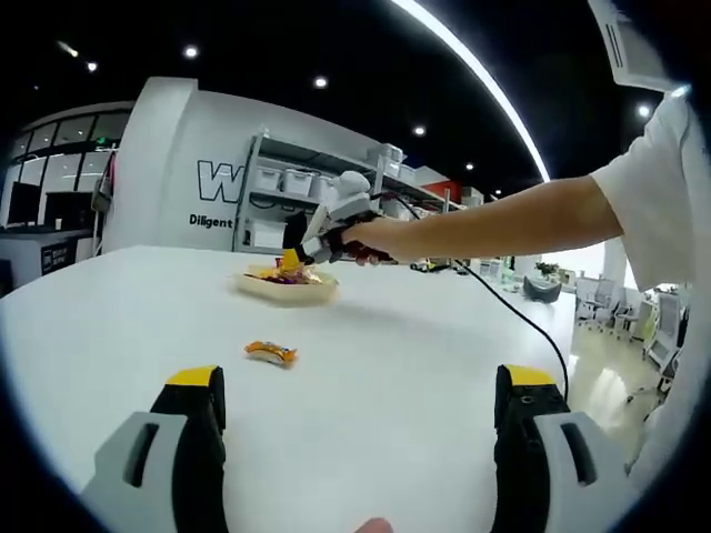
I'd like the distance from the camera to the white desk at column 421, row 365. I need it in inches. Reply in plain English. The white desk at column 421, row 365 is at a depth of 8.8 in.
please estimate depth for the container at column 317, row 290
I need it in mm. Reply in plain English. The depth of the container at column 317, row 290 is 390 mm.
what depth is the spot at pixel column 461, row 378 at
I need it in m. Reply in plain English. From where the picture was taken, the spot at pixel column 461, row 378 is about 0.200 m away.
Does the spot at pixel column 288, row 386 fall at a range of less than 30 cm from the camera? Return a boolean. True
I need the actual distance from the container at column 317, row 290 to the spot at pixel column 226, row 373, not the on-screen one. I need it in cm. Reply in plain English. The distance from the container at column 317, row 290 to the spot at pixel column 226, row 373 is 24.4 cm.
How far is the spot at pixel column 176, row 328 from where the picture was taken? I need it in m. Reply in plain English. The z-distance from the camera to the spot at pixel column 176, row 328 is 0.197 m.
